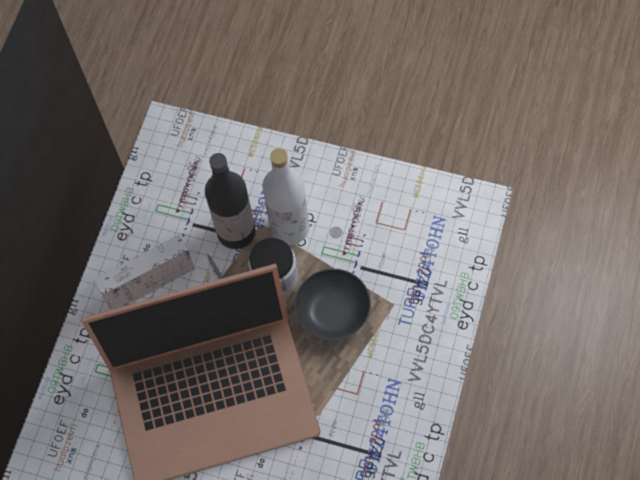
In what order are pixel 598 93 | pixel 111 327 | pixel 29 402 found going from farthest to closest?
pixel 598 93
pixel 29 402
pixel 111 327

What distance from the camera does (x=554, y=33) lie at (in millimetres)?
3174

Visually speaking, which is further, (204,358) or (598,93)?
(598,93)

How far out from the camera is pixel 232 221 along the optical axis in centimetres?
216.2

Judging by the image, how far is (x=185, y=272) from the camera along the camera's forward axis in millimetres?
2258

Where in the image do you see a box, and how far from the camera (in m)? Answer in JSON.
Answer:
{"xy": [145, 273], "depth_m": 2.170}

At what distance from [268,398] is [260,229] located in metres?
0.341

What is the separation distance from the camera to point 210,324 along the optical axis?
7.010ft

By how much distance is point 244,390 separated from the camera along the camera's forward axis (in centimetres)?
215.6

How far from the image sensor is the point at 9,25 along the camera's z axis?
10.670 ft

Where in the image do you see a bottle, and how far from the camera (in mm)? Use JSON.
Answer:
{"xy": [229, 205], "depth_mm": 2106}

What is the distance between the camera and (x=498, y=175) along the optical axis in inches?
118.70

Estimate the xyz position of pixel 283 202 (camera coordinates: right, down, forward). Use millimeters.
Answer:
(-65, -67, 2106)

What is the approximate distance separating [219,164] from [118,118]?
1180 mm

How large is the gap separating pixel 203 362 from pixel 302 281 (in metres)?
0.243

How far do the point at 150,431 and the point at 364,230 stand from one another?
0.555 m

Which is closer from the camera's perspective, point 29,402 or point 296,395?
point 296,395

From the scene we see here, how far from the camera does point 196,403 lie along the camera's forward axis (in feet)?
7.055

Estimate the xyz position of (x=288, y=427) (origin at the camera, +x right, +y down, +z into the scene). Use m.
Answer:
(-0.057, 0.336, 2.127)
